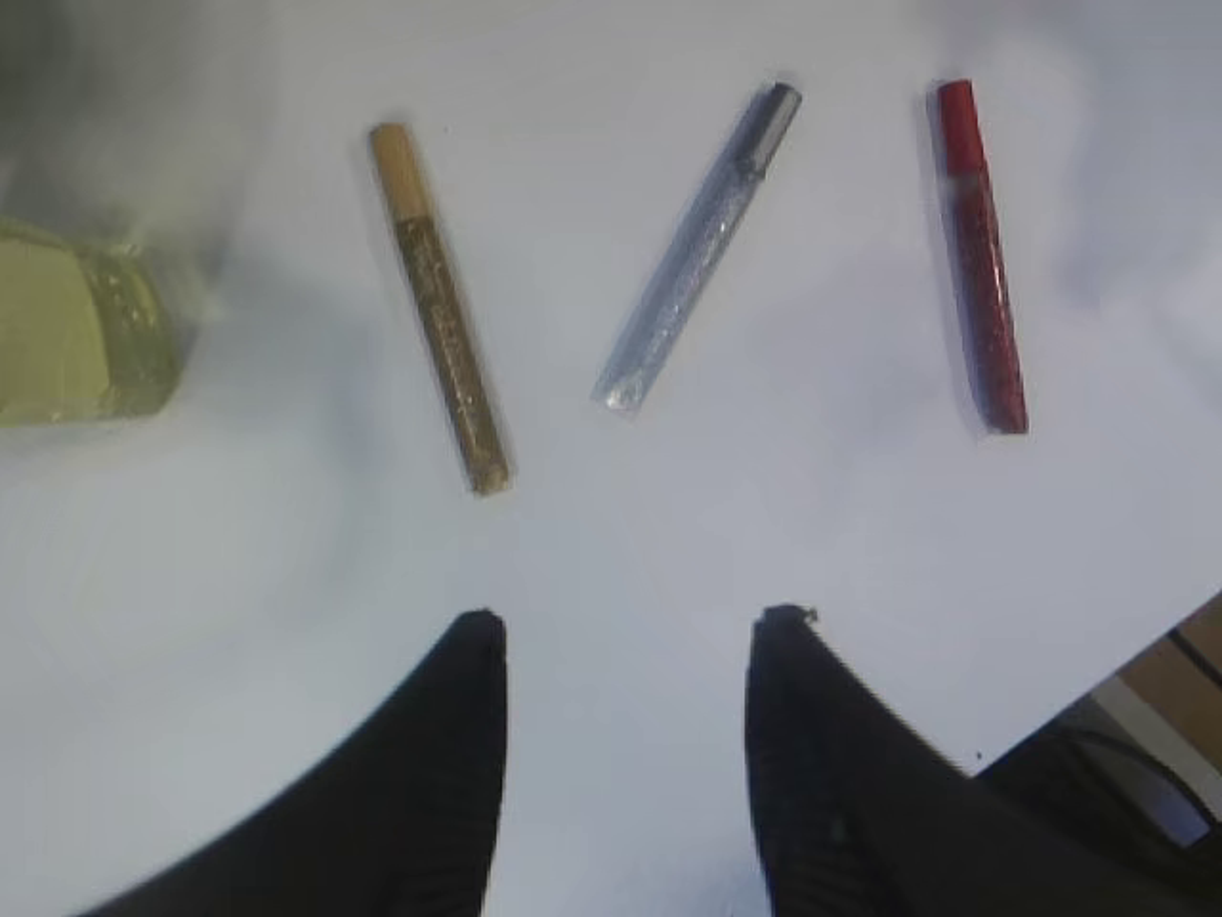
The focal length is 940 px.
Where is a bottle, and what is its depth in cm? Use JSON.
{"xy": [86, 335], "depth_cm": 25.5}
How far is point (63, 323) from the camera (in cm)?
24.3
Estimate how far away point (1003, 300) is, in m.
0.347
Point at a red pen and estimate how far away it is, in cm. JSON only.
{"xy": [982, 272], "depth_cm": 34.8}
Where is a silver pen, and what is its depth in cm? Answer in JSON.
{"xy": [728, 191], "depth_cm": 33.9}
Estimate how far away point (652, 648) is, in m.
0.350
